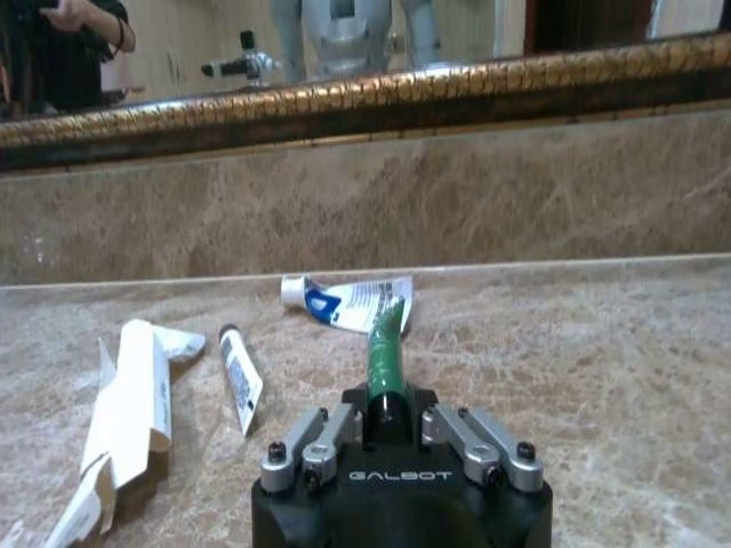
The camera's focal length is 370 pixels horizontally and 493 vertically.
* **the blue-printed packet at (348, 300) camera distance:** 0.402 m
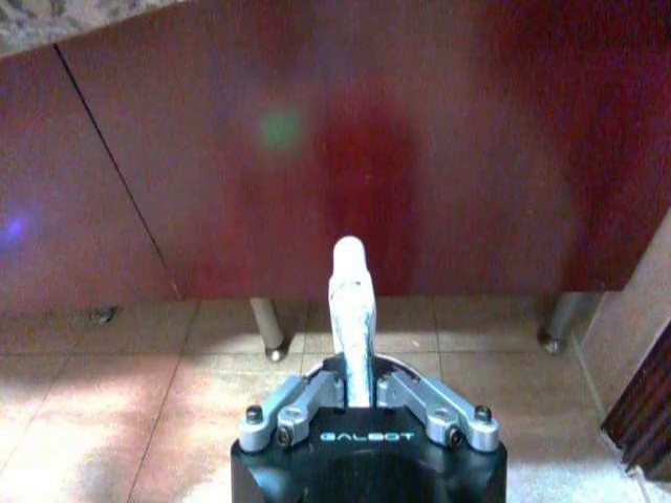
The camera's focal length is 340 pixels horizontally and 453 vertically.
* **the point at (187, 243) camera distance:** 0.533 m
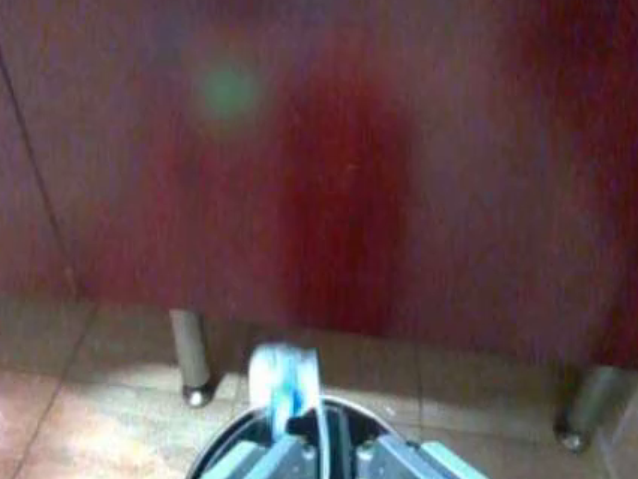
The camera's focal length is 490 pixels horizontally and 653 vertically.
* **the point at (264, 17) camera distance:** 0.437 m
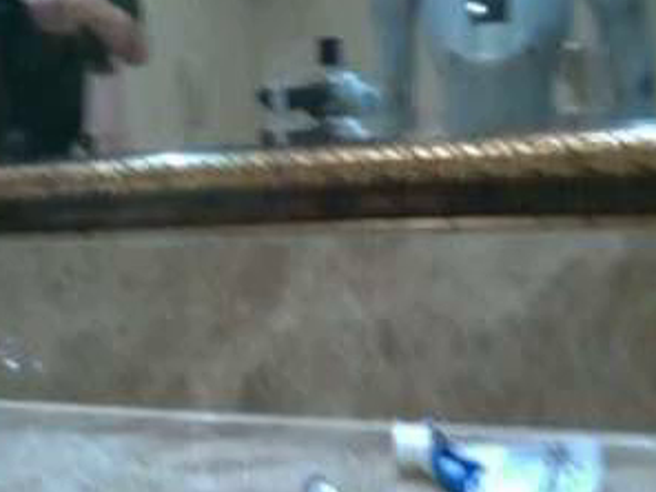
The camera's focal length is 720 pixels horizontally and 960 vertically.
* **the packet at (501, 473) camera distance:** 0.426 m
